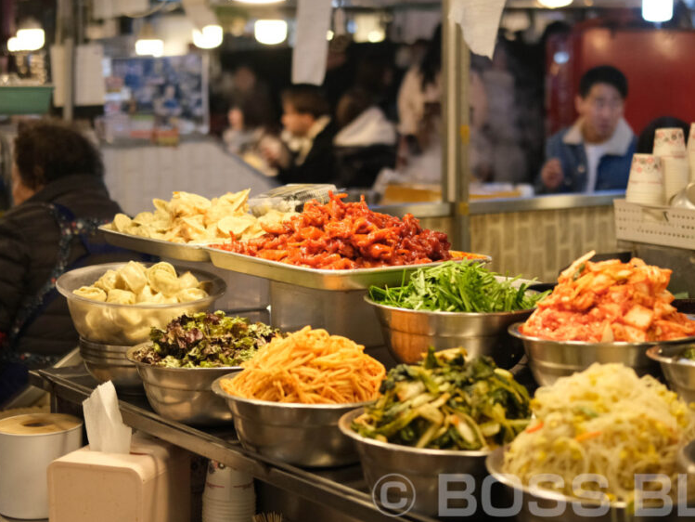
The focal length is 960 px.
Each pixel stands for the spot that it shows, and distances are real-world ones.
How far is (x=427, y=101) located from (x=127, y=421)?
5129 mm

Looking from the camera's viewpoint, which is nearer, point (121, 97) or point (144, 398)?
point (144, 398)

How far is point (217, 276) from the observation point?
3.20 metres

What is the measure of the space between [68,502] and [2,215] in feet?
8.35

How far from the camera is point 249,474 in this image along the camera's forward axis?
2283mm

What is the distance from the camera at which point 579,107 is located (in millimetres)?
7173

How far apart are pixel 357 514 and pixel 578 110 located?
19.3 feet

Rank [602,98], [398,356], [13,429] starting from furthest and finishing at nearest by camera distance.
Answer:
1. [602,98]
2. [13,429]
3. [398,356]

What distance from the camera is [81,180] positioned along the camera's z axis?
14.0 ft

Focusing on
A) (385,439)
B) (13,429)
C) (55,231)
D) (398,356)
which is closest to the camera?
(385,439)

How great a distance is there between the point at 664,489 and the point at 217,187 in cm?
439

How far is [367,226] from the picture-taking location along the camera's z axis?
263cm

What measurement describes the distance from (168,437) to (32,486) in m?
0.55

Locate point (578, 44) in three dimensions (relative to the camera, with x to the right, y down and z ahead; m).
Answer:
(1.86, -1.75, 7.73)

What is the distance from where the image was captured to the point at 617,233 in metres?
3.63

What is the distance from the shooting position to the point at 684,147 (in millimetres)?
3473

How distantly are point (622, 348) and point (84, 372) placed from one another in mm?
1865

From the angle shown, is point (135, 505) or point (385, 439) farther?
point (135, 505)

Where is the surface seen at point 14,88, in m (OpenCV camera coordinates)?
(-1.63, -0.84, 4.72)

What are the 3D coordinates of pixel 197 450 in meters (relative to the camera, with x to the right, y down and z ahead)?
(-0.36, 0.46, 2.34)

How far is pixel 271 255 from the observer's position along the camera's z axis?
8.90 feet

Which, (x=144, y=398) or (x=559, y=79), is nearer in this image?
(x=144, y=398)

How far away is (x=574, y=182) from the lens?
7119mm
